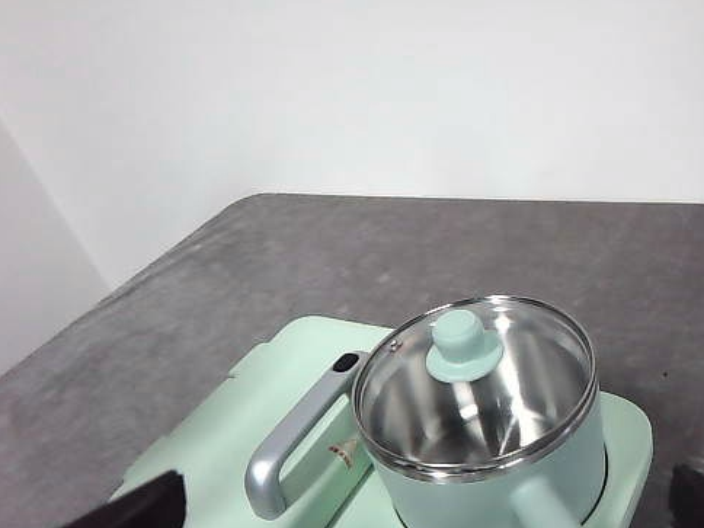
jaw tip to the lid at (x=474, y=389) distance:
28.6 cm.
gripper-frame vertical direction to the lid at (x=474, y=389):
Down.
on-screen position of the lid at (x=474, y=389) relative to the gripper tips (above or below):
Above.
